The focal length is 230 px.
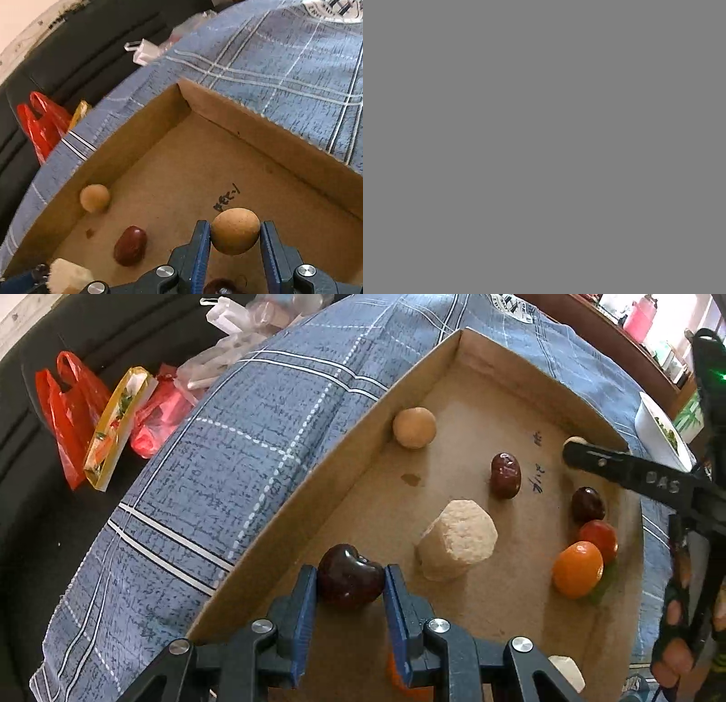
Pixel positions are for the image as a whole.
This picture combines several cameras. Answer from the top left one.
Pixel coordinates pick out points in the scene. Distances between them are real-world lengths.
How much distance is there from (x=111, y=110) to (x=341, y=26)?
324 mm

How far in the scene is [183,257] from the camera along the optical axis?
0.290ft

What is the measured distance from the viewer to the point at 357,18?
0.776ft

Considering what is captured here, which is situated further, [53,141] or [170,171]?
[53,141]

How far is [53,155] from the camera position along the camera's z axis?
0.278 metres

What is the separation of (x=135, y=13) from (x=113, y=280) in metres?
1.032

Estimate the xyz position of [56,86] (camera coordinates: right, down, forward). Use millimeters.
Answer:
(-561, -269, 895)

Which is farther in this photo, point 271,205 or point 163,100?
point 163,100

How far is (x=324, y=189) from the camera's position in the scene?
0.124m

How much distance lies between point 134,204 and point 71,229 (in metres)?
0.082

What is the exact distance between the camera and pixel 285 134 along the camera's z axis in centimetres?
13.1

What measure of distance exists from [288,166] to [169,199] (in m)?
0.092

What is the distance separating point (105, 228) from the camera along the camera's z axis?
187 mm

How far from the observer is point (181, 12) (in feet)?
3.111

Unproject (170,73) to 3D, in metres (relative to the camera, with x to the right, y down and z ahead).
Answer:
(-0.016, -0.086, 0.265)

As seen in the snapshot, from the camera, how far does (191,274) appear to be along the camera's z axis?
0.077 m

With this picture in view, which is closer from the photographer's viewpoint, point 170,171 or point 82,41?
point 170,171
